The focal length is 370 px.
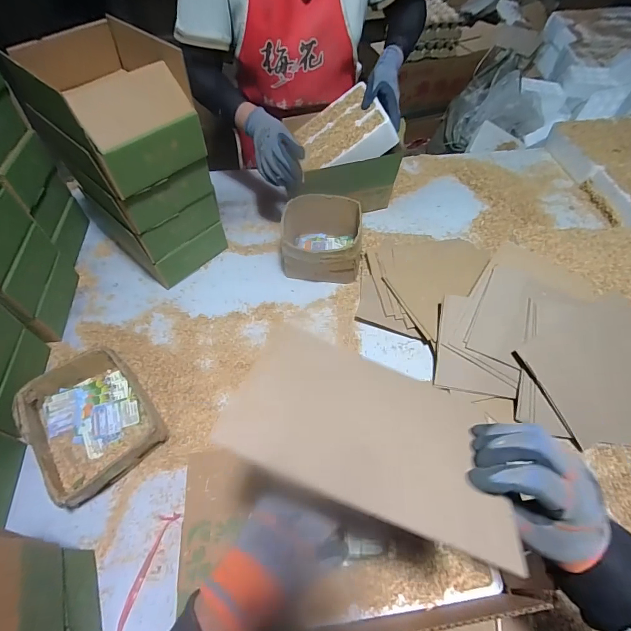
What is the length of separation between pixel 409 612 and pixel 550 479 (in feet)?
0.88

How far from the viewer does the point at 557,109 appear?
2007mm

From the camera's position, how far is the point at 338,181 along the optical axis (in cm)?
96.6

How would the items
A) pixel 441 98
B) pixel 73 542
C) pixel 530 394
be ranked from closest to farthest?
pixel 73 542 → pixel 530 394 → pixel 441 98

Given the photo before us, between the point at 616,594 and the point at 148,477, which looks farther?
the point at 148,477

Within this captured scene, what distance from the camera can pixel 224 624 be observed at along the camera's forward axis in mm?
308

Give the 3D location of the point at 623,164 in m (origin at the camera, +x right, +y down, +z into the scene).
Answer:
(0.859, -0.420, 1.036)

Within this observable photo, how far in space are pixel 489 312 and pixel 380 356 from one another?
23.0cm

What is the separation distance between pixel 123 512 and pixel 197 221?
0.59 meters

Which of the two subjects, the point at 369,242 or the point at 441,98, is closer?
the point at 369,242

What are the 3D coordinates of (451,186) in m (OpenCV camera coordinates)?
(0.397, -0.376, 1.087)

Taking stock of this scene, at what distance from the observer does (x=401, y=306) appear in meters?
0.81

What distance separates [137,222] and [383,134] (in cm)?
56.5

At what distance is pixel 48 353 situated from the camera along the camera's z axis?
793 mm

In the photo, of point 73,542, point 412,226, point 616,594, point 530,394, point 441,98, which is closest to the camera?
point 616,594

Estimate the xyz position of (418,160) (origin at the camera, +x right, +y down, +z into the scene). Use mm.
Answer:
(326, -490, 1171)

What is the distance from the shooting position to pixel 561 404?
66.9 cm

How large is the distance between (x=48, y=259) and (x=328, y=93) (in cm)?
77.0

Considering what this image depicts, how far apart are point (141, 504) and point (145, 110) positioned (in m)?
0.82

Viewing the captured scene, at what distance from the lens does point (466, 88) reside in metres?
2.03

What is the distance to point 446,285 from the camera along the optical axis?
32.76 inches

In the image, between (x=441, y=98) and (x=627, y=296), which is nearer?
(x=627, y=296)

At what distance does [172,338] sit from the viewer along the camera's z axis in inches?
32.08
